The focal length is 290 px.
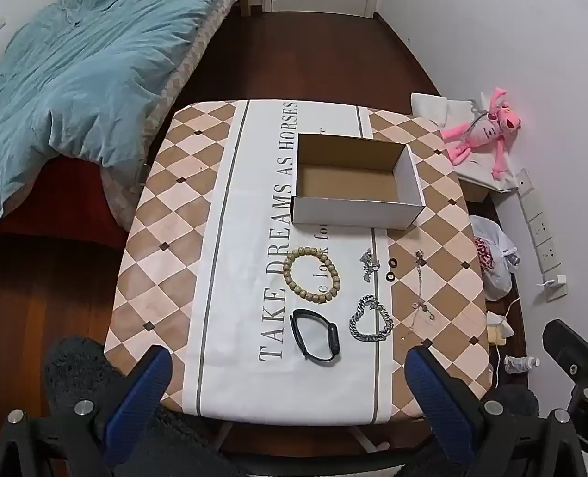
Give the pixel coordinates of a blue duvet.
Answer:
(53, 89)

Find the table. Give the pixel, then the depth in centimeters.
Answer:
(173,246), 39.5 centimeters

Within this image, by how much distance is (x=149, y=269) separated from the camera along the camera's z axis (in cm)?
37.7

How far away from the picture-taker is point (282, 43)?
1.543 metres

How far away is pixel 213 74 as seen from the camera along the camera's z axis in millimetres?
1347

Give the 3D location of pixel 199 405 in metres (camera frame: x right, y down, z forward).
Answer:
(-0.120, 0.210, 0.299)

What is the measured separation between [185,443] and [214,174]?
40.5cm

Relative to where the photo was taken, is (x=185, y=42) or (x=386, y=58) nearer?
(x=185, y=42)

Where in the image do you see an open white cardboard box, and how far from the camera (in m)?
[358,214], 0.386 m

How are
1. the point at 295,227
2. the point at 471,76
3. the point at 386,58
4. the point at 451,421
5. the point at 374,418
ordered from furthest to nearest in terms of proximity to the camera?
the point at 386,58 → the point at 471,76 → the point at 295,227 → the point at 374,418 → the point at 451,421

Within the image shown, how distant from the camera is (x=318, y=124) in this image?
20.50 inches

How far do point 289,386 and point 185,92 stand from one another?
1.458 m

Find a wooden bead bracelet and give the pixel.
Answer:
(311,275)

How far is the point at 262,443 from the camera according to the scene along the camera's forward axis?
24.56 inches

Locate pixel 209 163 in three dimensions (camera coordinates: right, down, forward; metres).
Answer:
(-0.146, -0.132, 0.467)

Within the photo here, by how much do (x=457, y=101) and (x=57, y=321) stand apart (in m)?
1.781

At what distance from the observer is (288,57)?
144.6cm

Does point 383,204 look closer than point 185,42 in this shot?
Yes

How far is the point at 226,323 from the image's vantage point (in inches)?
13.78

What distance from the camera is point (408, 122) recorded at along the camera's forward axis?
54.4 cm

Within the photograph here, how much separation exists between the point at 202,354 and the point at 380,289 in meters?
0.256

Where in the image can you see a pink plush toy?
(483,128)

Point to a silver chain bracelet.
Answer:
(370, 318)
